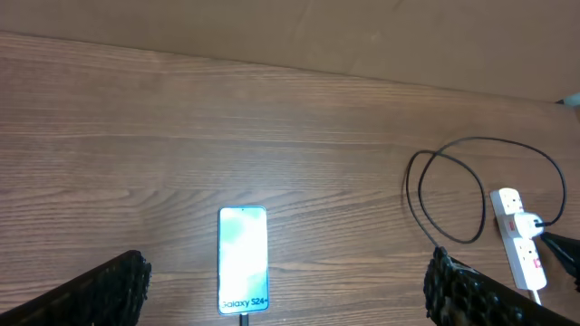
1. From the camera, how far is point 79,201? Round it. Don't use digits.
forty-two centimetres
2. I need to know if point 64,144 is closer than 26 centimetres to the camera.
nope
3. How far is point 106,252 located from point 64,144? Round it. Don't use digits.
eighteen centimetres
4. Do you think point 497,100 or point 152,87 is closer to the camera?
point 152,87
